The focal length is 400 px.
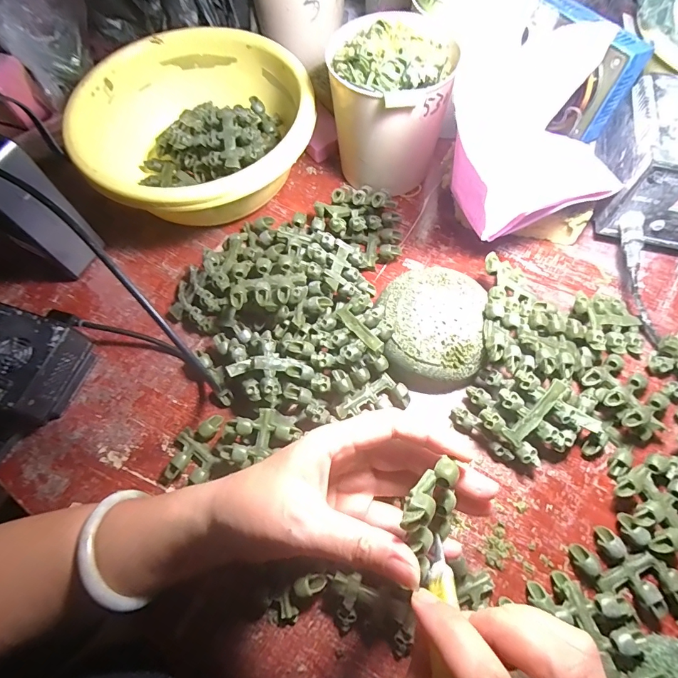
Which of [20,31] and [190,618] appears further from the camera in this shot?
[20,31]

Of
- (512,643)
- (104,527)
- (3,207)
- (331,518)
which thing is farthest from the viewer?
(3,207)

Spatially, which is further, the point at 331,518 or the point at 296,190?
the point at 296,190

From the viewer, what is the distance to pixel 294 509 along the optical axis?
20.1 centimetres

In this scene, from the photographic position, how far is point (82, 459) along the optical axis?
1.054 feet

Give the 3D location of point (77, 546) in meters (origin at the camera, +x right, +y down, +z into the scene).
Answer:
(-0.155, 0.123, 0.235)

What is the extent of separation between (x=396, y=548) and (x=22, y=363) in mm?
308

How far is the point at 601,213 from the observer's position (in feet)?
1.23

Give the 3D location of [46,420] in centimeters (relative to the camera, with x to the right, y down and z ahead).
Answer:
(-24.3, 6.8, 32.9)

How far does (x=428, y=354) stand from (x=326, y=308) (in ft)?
0.31

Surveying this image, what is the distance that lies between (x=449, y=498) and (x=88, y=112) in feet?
1.54

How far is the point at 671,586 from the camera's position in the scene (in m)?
0.26

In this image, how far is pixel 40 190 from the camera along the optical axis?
0.33m

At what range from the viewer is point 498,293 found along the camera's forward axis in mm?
331

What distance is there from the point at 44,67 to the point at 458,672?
70.2cm

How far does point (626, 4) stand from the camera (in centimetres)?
44.3

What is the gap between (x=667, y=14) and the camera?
391mm

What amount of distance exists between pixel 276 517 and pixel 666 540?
0.27 m

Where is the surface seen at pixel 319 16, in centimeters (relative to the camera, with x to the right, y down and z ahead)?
(-2.2, -36.1, 44.3)

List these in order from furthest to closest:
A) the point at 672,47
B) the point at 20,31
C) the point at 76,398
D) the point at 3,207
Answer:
the point at 20,31 → the point at 672,47 → the point at 76,398 → the point at 3,207

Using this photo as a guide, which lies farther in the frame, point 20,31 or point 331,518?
point 20,31

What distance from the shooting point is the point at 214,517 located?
0.22 m

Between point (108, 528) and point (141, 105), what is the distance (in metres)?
0.43
